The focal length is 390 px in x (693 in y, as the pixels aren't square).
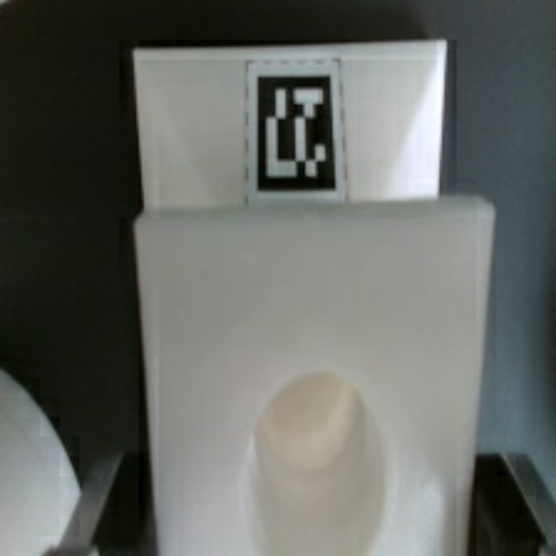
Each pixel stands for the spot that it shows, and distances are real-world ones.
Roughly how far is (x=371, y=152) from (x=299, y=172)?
23 mm

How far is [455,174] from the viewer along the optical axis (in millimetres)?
129

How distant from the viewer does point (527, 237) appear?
0.133 m

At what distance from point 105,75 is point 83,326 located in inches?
1.91

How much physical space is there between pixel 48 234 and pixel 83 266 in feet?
0.040

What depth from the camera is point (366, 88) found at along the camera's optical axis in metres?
0.121

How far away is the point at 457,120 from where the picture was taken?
4.97 inches

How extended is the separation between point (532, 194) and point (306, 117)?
0.077 metres

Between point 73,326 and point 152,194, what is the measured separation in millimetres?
41

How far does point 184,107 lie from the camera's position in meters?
0.120

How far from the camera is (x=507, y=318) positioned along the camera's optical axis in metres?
0.138

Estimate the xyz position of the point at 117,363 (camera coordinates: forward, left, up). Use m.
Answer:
(0.138, 0.057, -0.018)

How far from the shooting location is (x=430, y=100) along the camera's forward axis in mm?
122

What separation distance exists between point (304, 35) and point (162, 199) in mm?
53

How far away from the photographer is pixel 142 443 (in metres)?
0.143

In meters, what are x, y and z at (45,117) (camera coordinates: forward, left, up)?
(0.125, 0.075, 0.028)

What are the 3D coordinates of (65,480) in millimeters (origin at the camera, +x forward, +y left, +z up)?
(138, 76, -41)

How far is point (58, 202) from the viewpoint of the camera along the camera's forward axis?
129 millimetres
